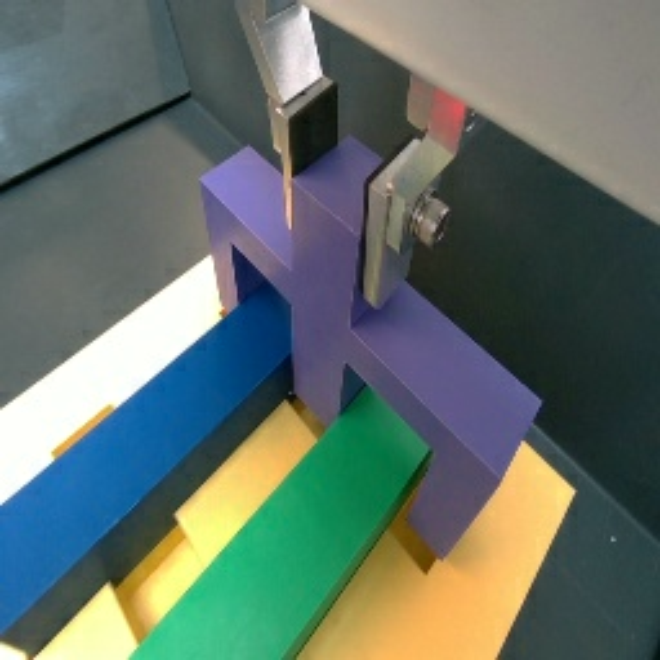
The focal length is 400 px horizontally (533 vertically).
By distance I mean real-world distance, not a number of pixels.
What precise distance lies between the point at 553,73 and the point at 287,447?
17.3cm

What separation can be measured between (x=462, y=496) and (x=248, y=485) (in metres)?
0.102

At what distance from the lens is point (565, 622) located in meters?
0.223

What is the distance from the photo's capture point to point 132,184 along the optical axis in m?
0.385

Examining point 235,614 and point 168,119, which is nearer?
point 235,614

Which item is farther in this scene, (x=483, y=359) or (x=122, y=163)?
(x=122, y=163)

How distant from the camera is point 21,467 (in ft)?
0.643

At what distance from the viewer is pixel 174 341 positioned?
236 millimetres

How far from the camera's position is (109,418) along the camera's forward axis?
181 millimetres

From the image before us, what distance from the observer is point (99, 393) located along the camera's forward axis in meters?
0.218

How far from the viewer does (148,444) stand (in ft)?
0.578

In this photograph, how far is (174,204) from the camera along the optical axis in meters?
0.374

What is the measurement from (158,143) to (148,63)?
0.077 metres

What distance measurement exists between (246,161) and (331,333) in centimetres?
8.2

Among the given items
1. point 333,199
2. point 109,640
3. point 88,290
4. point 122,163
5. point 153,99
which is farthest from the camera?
point 153,99

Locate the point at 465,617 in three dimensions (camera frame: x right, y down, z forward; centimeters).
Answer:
(6.2, 9.4, 17.4)

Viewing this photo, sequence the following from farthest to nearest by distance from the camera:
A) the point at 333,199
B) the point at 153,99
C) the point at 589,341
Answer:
1. the point at 153,99
2. the point at 589,341
3. the point at 333,199

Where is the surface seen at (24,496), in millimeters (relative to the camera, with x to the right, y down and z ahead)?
(-122, 51, 162)

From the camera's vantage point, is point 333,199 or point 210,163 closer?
point 333,199

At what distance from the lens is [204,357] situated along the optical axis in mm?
199

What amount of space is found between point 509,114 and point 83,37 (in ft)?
1.569

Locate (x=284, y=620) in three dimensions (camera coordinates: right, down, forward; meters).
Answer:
(-0.014, 0.080, 0.146)
